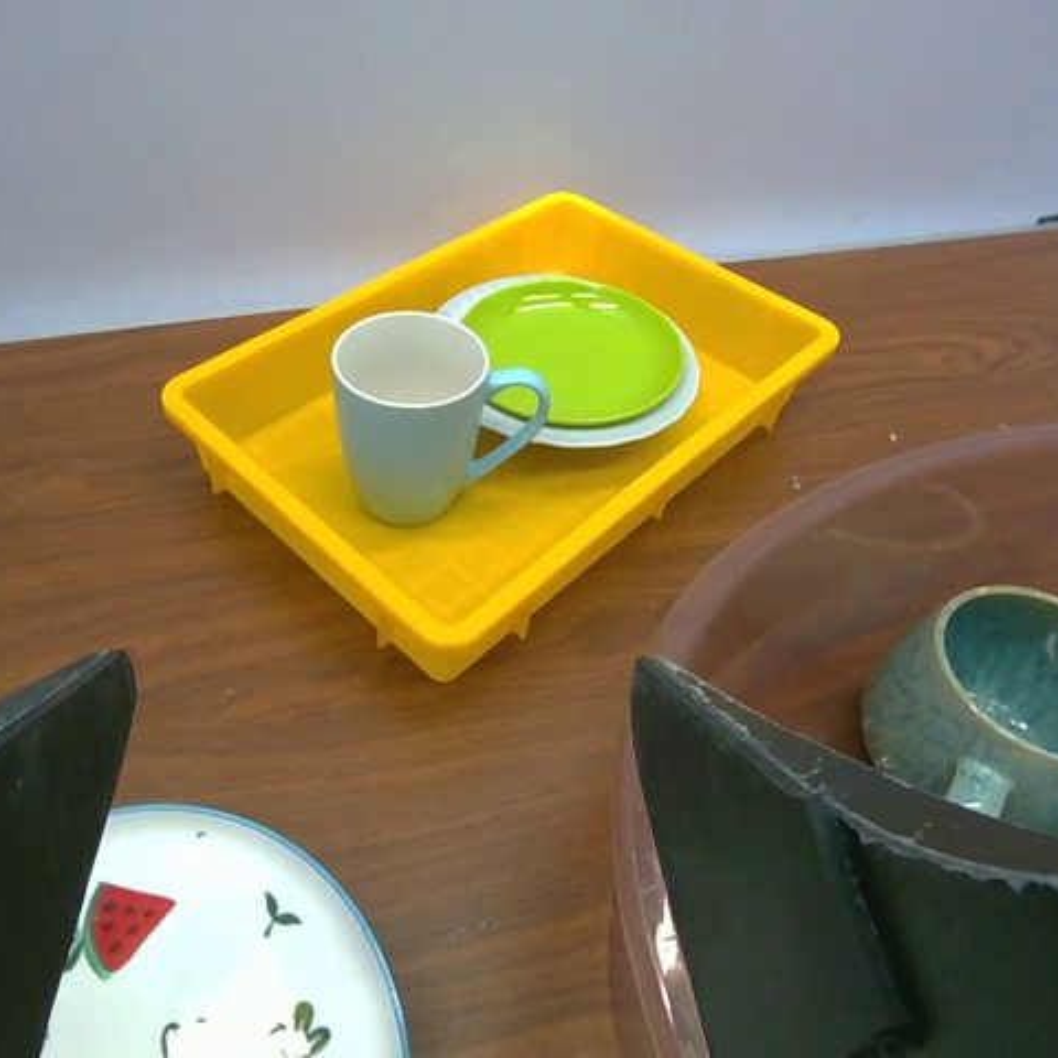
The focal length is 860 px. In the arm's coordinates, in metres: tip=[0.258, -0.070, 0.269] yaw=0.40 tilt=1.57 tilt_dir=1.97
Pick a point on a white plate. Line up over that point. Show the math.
White plate: at (243, 953)
Where the gripper would land: (387, 995)
Gap right in the image ≈ -0.056 m
Gap up in the image ≈ 0.017 m
Image right, in the arm's axes = (cos(yaw), sin(yaw)) = (cos(0.40), sin(0.40)) = (0.921, 0.389)
Image up, in the arm's axes = (-sin(yaw), cos(yaw)) = (-0.389, 0.921)
Move = gap right * image right + gap up * image up = -0.056 * (0.921, 0.389) + 0.017 * (-0.389, 0.921) = (-0.058, -0.006) m
New position = tip + move = (0.258, -0.070) + (-0.058, -0.006) = (0.200, -0.076) m
Distance to move = sqrt((-0.058)^2 + (-0.006)^2) = 0.058 m
Lined up already (within 0.02 m)? 0.058 >= 0.02, so no
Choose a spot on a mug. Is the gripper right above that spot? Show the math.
Mug: at (415, 380)
Where the gripper would land: (387, 995)
Gap right in the image ≈ 0.009 m
Gap up in the image ≈ 0.308 m
Image right, in the arm's axes = (cos(yaw), sin(yaw)) = (cos(0.40), sin(0.40)) = (0.921, 0.389)
Image up, in the arm's axes = (-sin(yaw), cos(yaw)) = (-0.389, 0.921)
Move = gap right * image right + gap up * image up = 0.009 * (0.921, 0.389) + 0.308 * (-0.389, 0.921) = (-0.112, 0.287) m
New position = tip + move = (0.258, -0.070) + (-0.112, 0.287) = (0.146, 0.217) m
Distance to move = sqrt((-0.112)^2 + 0.287^2) = 0.308 m
Lined up (within 0.02 m)? 0.308 >= 0.02, so no
